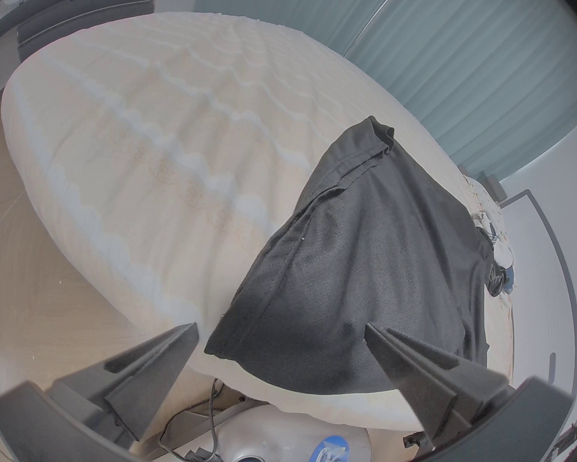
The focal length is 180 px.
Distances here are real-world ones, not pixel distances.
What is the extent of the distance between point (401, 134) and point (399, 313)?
1.629ft

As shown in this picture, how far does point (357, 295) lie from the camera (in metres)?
0.12

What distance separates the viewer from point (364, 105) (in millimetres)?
374

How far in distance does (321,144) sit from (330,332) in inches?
7.04

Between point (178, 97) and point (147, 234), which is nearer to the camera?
point (147, 234)

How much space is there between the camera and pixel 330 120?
23.3cm

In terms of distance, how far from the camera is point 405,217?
0.21m

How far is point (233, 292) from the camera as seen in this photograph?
0.309 feet

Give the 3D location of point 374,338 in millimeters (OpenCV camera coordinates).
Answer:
(45, 55, 81)

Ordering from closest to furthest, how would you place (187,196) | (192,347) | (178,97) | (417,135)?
(192,347) < (187,196) < (178,97) < (417,135)

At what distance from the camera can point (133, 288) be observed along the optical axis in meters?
0.07

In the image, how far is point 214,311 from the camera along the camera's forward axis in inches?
3.47

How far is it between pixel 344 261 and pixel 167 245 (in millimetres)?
116

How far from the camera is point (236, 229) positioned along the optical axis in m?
0.11

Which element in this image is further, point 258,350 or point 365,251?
point 365,251

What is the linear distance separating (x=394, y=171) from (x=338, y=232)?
199mm

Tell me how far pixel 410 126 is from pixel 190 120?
83.4 cm

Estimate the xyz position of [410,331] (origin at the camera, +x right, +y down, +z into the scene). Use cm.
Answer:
(11.4, 9.1, 13.6)

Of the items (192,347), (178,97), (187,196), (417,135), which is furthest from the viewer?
(417,135)

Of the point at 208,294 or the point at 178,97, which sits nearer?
the point at 208,294

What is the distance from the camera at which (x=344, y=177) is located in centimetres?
17.8

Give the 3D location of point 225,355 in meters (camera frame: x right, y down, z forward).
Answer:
(-0.033, 0.066, 0.081)

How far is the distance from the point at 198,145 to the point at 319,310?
0.462ft
